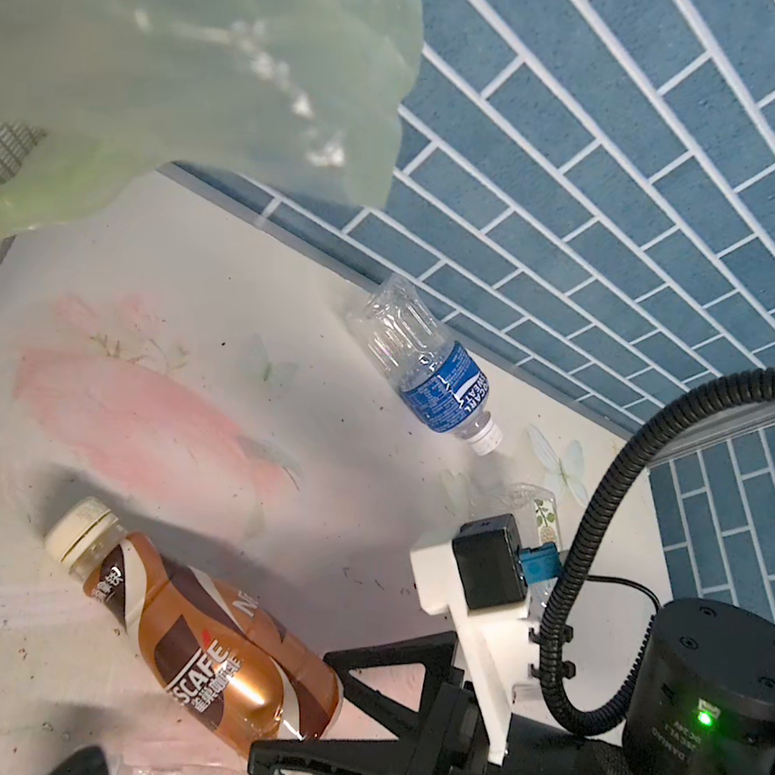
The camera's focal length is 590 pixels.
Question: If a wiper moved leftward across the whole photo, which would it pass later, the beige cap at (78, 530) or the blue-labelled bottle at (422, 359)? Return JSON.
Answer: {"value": "the beige cap"}

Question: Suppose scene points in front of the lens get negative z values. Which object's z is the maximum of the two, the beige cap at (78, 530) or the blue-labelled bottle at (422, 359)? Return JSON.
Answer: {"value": "the beige cap"}

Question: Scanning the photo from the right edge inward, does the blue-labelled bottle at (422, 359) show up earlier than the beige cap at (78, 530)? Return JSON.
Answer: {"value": "yes"}

